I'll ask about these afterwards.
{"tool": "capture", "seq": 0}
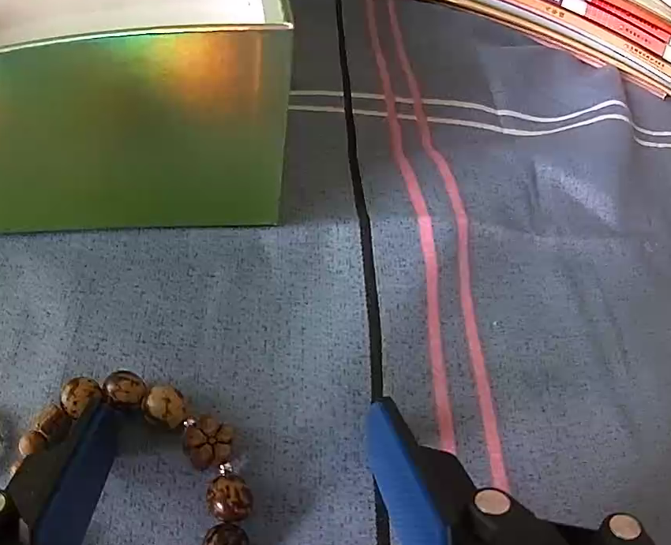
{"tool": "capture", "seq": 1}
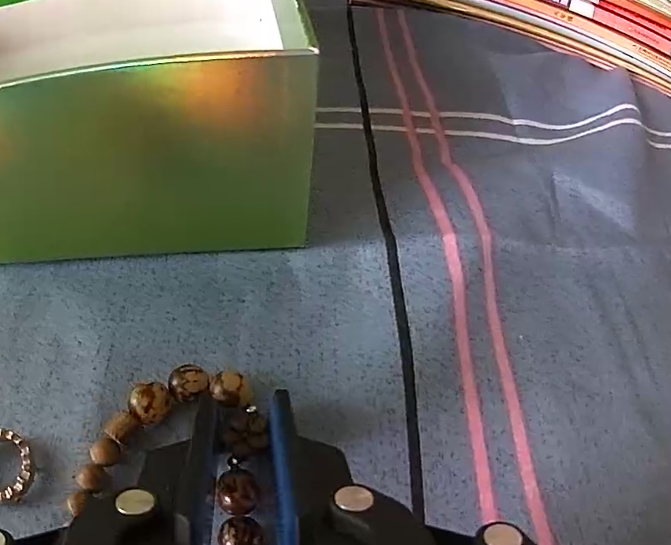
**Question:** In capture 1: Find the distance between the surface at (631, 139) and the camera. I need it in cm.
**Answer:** 22.7cm

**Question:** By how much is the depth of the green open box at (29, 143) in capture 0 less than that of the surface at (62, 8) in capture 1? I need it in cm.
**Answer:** 12.7cm

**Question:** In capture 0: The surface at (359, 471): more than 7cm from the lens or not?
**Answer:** Yes

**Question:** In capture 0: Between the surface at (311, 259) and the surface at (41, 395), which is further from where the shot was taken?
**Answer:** The surface at (311, 259)

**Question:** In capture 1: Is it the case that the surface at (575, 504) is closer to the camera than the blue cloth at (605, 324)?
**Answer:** Yes

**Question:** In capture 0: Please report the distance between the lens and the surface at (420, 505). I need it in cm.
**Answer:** 8.2cm

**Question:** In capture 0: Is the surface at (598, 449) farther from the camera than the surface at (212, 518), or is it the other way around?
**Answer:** The surface at (598, 449)

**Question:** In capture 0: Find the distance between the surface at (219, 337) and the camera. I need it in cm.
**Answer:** 13.9cm

